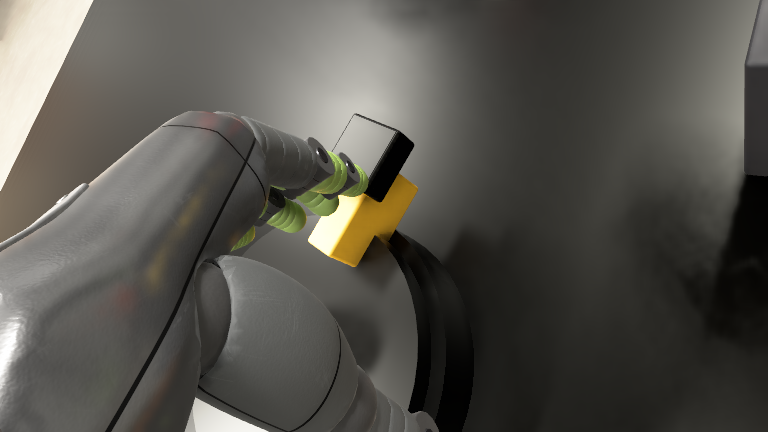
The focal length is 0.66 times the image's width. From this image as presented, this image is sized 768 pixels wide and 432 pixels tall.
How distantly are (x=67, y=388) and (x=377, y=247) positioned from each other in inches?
8.49

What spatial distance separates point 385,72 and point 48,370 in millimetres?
352

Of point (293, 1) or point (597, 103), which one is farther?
point (293, 1)

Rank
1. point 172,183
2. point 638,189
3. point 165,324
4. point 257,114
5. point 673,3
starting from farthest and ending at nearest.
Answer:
point 257,114 → point 673,3 → point 638,189 → point 172,183 → point 165,324

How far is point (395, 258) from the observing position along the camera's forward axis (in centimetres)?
27.1

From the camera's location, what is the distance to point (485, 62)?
34.2 centimetres

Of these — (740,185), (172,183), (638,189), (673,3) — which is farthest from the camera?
(673,3)

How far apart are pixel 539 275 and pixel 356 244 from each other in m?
0.099

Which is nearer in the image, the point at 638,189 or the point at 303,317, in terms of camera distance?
the point at 303,317

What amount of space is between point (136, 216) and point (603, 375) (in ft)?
0.734

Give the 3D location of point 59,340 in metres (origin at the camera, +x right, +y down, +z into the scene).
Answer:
(-0.043, 0.017, 0.069)

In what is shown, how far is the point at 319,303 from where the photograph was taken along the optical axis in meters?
0.112

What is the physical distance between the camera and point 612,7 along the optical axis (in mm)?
303

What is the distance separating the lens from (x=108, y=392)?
7.0cm

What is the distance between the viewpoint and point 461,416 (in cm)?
26.6

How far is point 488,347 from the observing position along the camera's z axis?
277 millimetres

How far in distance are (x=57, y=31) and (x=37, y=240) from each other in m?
4.316

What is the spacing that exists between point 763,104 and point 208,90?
1.555ft

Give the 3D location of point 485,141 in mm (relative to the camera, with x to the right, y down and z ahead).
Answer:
(63, -47, 321)

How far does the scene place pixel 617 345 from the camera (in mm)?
243

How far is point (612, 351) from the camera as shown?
24.3cm

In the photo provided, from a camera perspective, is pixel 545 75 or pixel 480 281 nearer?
pixel 480 281

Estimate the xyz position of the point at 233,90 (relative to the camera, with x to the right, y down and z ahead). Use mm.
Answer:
(-146, -122, 499)
